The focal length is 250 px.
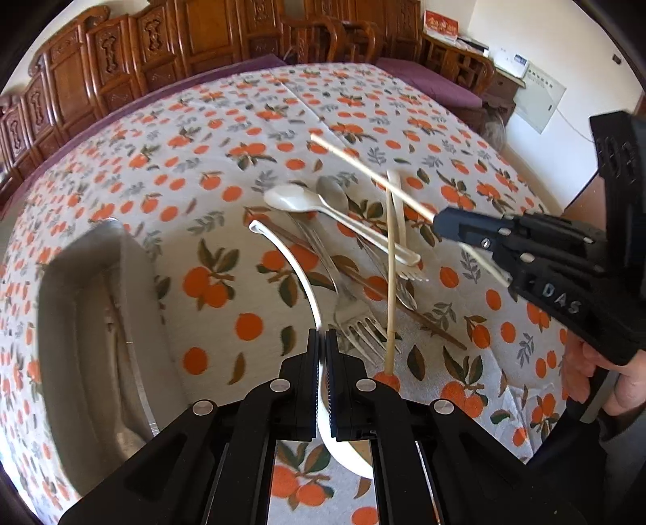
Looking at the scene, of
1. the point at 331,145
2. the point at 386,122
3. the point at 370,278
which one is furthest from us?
the point at 386,122

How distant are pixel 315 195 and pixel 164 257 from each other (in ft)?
0.481

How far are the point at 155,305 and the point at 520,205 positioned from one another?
0.445 metres

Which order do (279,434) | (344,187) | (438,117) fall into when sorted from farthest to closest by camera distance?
(438,117) → (344,187) → (279,434)

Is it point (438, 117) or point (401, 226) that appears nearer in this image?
point (401, 226)

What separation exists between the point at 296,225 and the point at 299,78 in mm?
402

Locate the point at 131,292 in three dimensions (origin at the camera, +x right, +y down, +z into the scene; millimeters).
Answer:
(-124, 11, 126)

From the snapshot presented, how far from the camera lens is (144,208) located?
0.704ft

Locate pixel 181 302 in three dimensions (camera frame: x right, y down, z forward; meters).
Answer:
(-0.112, 0.022, 0.173)

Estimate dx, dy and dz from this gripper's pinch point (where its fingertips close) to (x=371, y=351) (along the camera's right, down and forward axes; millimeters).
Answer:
(35, 19, 37)

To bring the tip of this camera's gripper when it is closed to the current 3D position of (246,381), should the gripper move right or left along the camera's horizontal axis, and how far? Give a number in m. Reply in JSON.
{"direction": "left", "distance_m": 0.051}

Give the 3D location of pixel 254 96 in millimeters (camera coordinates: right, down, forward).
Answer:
(-119, -312, 340)

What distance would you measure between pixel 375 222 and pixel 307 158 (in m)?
0.110

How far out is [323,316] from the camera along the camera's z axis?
0.581ft

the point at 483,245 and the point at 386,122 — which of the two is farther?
the point at 386,122

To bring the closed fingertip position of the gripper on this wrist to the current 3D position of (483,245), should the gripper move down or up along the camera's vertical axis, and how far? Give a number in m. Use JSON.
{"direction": "up", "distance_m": 0.051}

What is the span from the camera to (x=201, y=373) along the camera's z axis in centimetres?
15.1

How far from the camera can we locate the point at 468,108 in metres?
0.749

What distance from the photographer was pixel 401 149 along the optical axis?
0.282 metres

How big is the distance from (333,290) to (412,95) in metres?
0.474

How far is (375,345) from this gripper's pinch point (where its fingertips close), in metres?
0.056

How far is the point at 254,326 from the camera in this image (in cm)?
17.0

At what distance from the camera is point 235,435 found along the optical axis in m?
0.055

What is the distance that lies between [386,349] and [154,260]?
0.210 metres

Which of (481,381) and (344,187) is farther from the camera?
(344,187)

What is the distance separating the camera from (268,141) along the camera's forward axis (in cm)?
26.9

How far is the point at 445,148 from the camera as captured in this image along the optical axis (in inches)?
11.74
